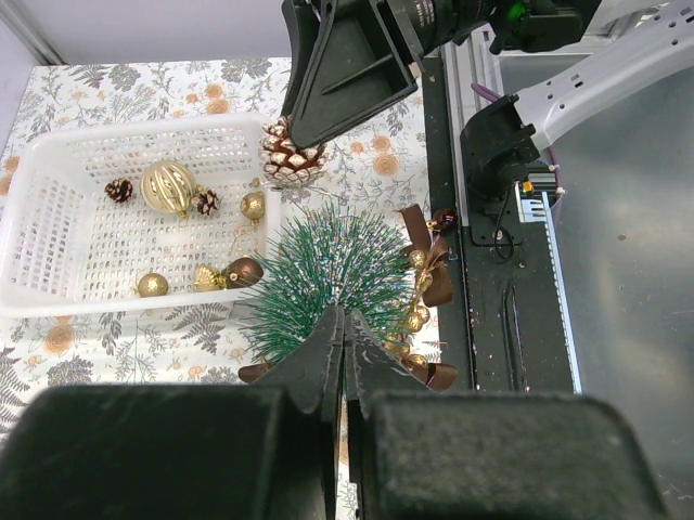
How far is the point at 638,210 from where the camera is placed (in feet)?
1.994

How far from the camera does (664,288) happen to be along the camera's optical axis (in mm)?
565

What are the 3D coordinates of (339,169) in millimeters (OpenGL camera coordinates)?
(-13, 147, -658)

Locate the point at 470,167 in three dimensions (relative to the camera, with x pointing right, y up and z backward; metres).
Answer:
(0.176, 0.140, -0.613)

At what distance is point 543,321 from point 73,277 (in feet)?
2.177

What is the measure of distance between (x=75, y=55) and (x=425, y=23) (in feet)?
2.624

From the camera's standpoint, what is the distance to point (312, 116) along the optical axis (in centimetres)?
24.8

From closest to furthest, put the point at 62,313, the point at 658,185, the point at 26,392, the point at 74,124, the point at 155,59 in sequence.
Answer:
the point at 26,392
the point at 62,313
the point at 658,185
the point at 74,124
the point at 155,59

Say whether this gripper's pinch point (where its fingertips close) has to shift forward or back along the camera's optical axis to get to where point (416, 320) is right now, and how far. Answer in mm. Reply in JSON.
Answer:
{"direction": "forward", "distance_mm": 146}

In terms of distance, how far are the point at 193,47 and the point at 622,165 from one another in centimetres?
75.8

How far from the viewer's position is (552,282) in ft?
1.879

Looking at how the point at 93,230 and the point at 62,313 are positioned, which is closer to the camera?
the point at 62,313

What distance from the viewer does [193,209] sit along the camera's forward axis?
0.642 m

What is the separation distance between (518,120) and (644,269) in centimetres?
28.5

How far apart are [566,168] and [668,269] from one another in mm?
198

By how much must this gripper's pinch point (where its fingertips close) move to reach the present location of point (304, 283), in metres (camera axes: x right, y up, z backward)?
(-0.016, 0.011, -0.024)

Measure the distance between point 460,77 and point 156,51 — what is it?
558 millimetres

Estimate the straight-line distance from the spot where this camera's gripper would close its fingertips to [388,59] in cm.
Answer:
17.6

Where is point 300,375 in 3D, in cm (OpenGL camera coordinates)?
(-1.0, -2.3, -8.8)

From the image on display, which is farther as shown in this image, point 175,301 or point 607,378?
point 607,378

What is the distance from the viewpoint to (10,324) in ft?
1.940

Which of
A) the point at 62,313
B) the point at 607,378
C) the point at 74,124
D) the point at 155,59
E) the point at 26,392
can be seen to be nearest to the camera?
the point at 26,392

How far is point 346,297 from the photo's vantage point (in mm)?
172

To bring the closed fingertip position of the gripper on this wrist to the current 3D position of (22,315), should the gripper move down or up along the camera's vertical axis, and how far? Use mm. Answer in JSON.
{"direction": "down", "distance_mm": 41}

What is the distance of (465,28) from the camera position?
30.9cm

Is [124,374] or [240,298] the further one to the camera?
[124,374]

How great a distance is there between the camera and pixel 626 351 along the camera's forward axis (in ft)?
1.766
